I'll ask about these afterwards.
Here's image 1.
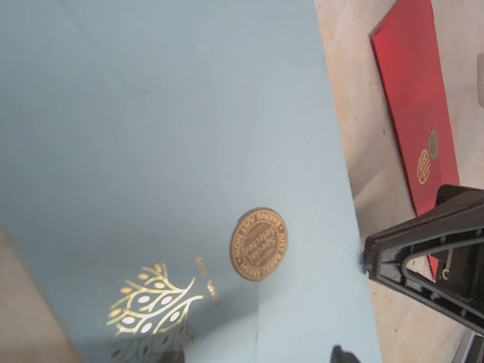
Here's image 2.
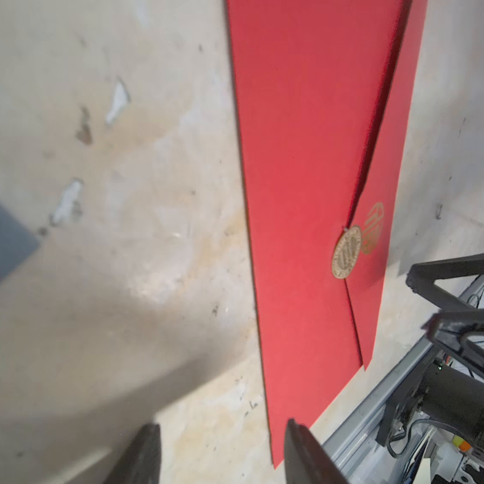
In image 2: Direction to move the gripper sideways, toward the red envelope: right.
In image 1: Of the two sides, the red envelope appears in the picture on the right.
